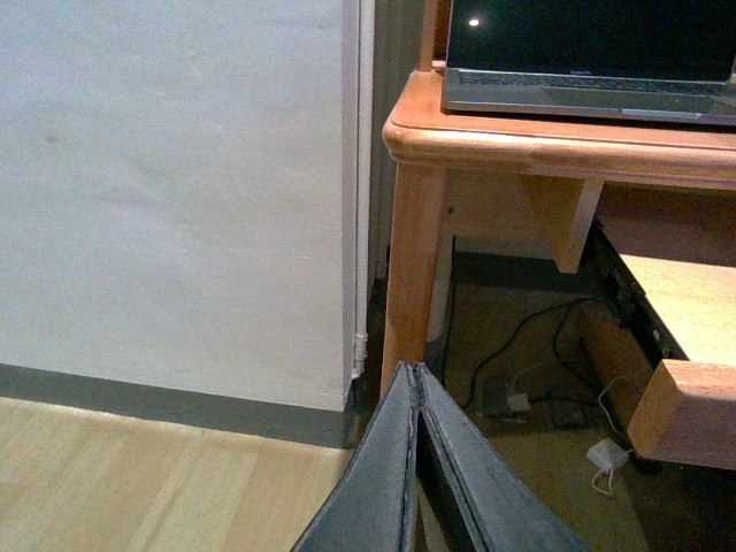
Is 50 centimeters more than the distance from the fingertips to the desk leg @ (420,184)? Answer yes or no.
Yes.
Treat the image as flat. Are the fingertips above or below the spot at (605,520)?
Above.
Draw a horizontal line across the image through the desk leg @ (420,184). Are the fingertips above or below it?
Below.
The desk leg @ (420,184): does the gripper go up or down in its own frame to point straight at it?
Down.
